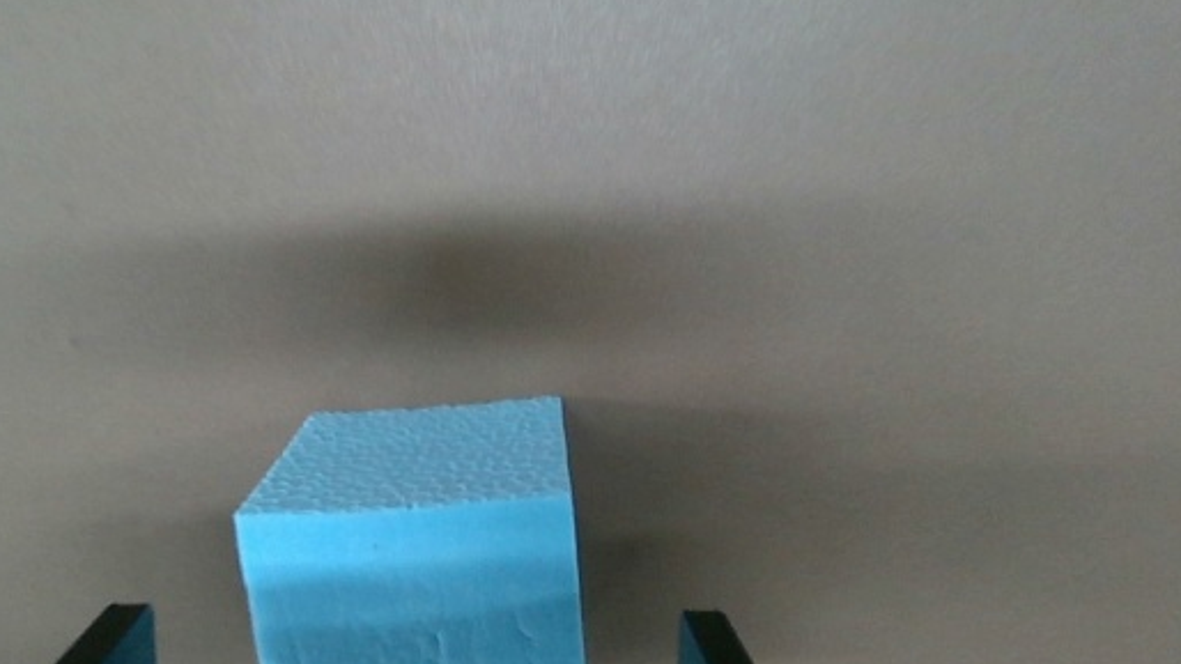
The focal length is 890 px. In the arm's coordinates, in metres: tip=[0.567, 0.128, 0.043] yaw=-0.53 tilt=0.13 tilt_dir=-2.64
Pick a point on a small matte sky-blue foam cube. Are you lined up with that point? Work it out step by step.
Small matte sky-blue foam cube: pixel (405, 534)
Spot straight below the gripper: (420, 626)
Gap right in the image ≈ 0.000 m
Gap up in the image ≈ 0.024 m
Image right, in the arm's axes = (cos(yaw), sin(yaw)) = (cos(-0.53), sin(-0.53)) = (0.863, -0.506)
Image up, in the arm's axes = (-sin(yaw), cos(yaw)) = (0.506, 0.863)
Move = gap right × image right + gap up × image up = 0.000 × (0.863, -0.506) + 0.024 × (0.506, 0.863) = (0.012, 0.021) m
Goal = tip + move = (0.567, 0.128) + (0.012, 0.021) = (0.579, 0.149) m
Distance to move = √(0.012² + 0.021²) = 0.024 m
Lined up (within 0.02 m)? 0.024 ≥ 0.02, so no
